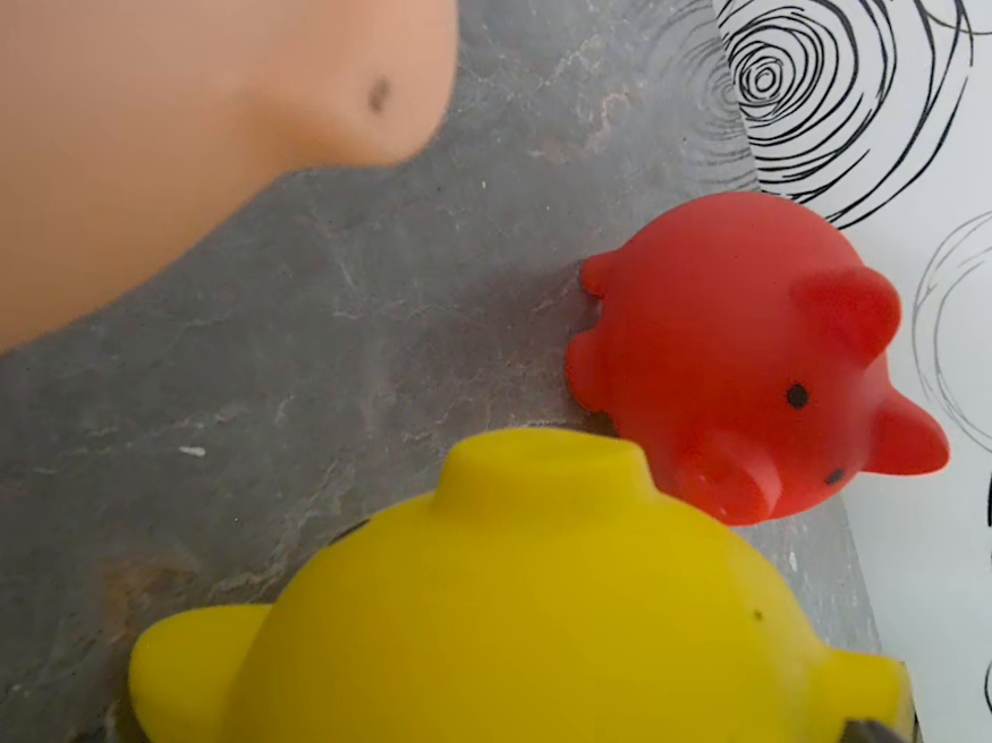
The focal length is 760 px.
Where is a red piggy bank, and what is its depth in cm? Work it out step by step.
Location: (730, 357)
Opposite edges: (590, 409), (900, 307)
Apparent span = sqrt((900 - 590)^2 + (409 - 307)^2) = 326 px
True span: about 10.6 cm
Depth = focal length * true span / apparent span = 760 * 10.6 / 326 = 24.7 cm
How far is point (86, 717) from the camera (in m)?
0.123
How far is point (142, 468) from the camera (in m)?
0.140
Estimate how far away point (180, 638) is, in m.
0.127
